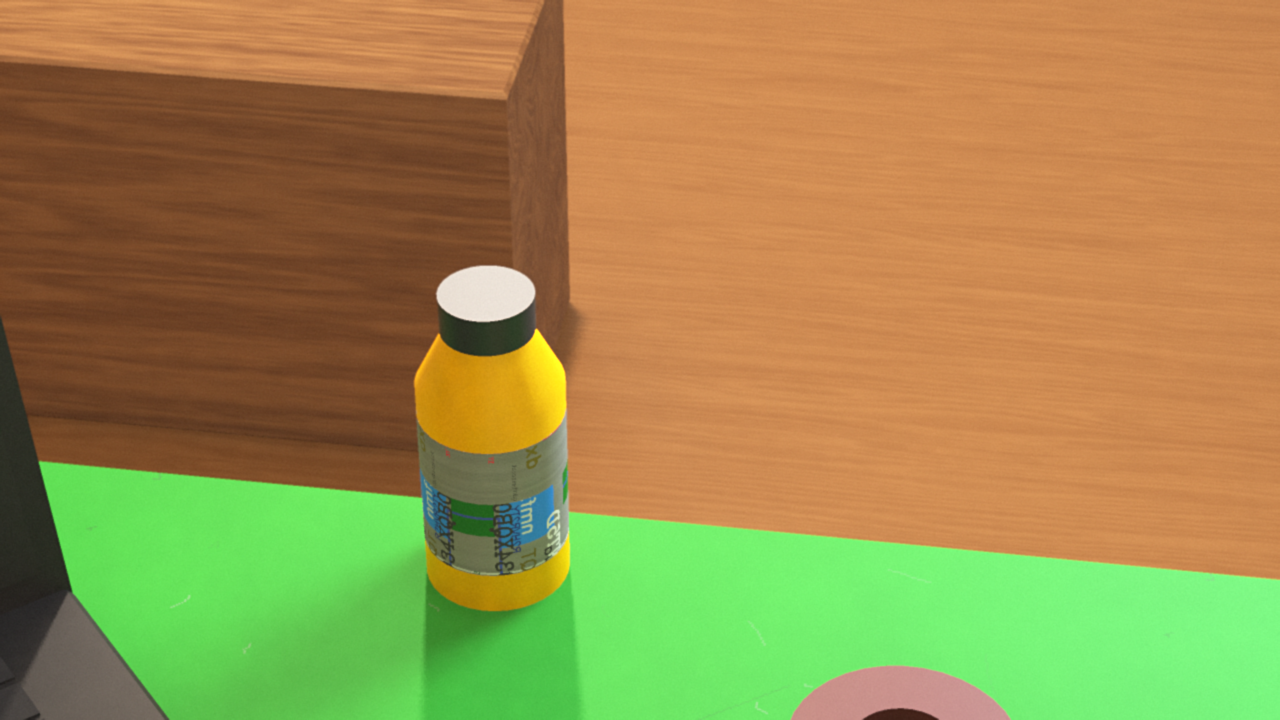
Checking: how far is the spot at pixel (x=902, y=671) from my camera right now in centimeters?
=> 78
What is the depth value of the spot at pixel (x=781, y=29) in centimeters?
=> 300
Tell me which of the bottle at (x=492, y=446) and the spot at pixel (x=456, y=131) is more distant from the lens.
=> spot at pixel (x=456, y=131)
How far away does the spot at pixel (x=1118, y=255) sit from the point where this was shot in centimeters?
=> 262
How far does the camera sit from the spot at pixel (x=1147, y=337) in centimeters?
=> 250
how far away is the spot at pixel (x=456, y=131) from the bottle at (x=492, y=446)
[centimeters]
=> 137
